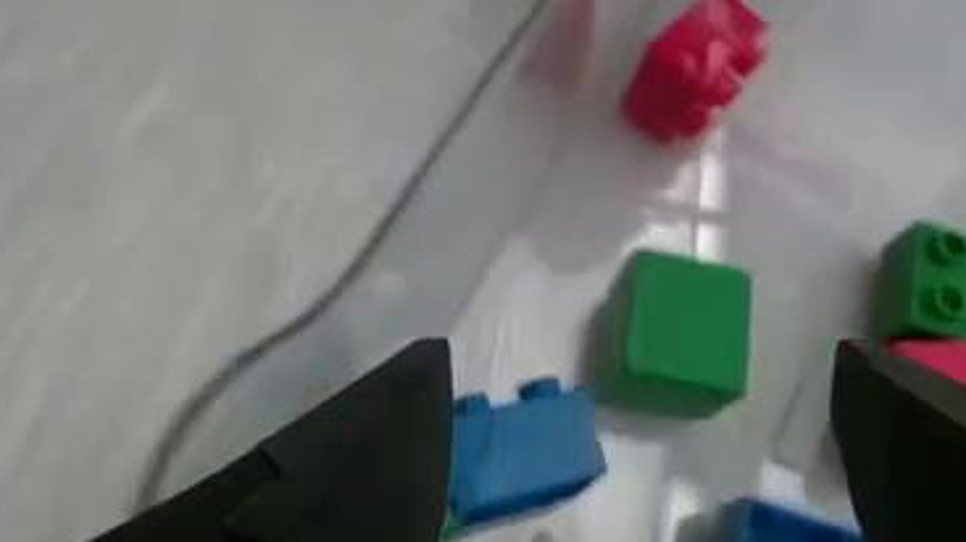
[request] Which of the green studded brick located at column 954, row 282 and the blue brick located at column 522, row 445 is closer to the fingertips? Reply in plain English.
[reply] That's the blue brick.
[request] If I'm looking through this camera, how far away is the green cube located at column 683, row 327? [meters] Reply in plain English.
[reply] Roughly 0.206 meters.
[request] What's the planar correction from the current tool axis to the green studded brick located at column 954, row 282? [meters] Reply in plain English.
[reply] Move the gripper 0.096 meters to the right and 0.033 meters down.
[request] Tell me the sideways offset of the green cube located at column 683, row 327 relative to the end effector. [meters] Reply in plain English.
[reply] Around 0.020 meters to the right.
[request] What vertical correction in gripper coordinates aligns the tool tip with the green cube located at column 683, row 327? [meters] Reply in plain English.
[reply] For the arm to point straight at the green cube located at column 683, row 327, its up/down shift in the gripper's frame is 0.035 meters down.
